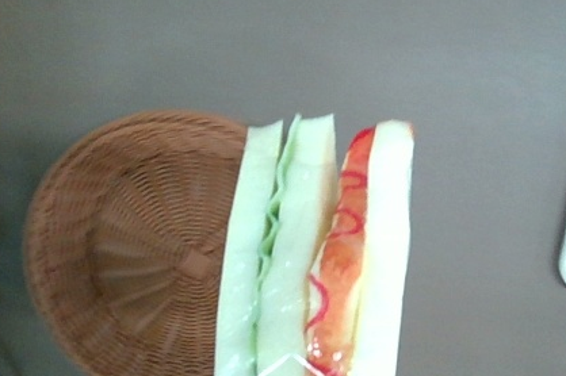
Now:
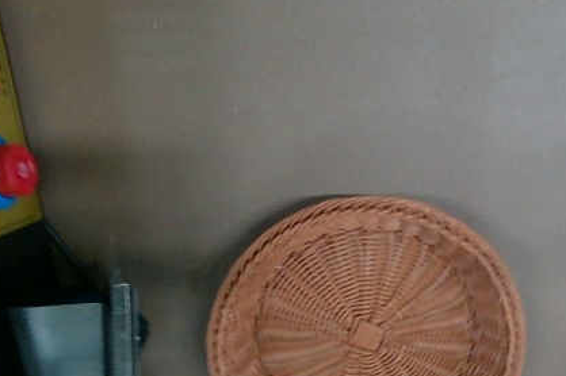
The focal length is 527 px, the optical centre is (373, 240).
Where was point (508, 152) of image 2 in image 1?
[353, 92]
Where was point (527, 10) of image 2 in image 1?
out of view
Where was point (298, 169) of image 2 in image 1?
[140, 86]
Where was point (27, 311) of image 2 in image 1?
out of view
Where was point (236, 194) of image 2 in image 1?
[78, 104]
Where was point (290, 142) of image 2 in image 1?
[133, 58]
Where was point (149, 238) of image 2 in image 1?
out of view
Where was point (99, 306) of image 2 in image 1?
out of view
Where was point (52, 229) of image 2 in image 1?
out of view
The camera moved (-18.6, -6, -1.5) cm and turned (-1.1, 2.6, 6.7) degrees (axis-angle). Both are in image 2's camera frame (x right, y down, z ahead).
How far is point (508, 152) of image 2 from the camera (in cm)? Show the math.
Match in image 1: (353, 92)
Lens distortion: small
Without the rotation = (353, 92) rotated by (1.1, -2.6, -6.7) degrees = (311, 85)
Shift in x = 311 − 508 = -197 px
Pixels from centre = 311 − 373 = -62 px
Depth = (focal length × move right − pixels from centre × move ahead) ÷ shift = (527 × (-18.6) − (-62) × (-1.5)) ÷ (-197) = (-9802.2 − 93) ÷ (-197) = -9895.2 ÷ (-197) = 50.2 cm
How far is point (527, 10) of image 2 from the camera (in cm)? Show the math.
Match in image 1: out of view, so can't triangulate
Estimated depth ≈ 46.8 cm
